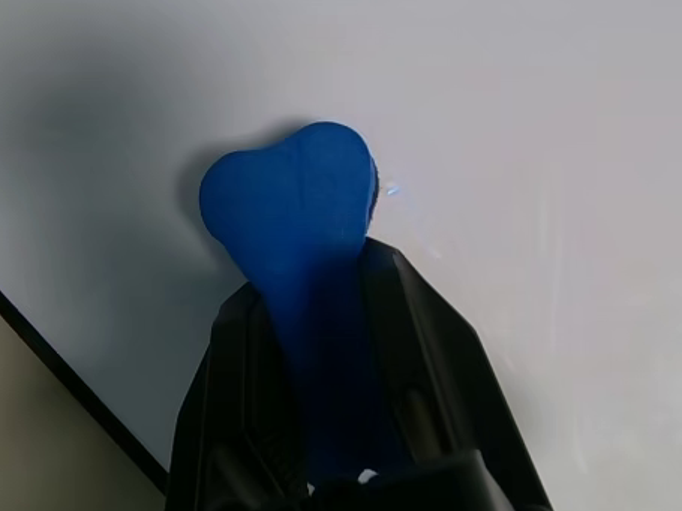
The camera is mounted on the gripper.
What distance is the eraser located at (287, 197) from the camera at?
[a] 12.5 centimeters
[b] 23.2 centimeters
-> [a] 12.5 centimeters
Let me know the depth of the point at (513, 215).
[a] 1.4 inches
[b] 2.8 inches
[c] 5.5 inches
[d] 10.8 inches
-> [c] 5.5 inches
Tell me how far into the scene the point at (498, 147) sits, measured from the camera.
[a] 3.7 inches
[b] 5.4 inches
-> [b] 5.4 inches
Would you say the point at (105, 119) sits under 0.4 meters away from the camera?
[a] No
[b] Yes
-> [b] Yes
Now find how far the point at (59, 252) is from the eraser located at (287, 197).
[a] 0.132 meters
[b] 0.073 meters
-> [b] 0.073 meters
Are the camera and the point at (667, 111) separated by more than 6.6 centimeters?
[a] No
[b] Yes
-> [b] Yes
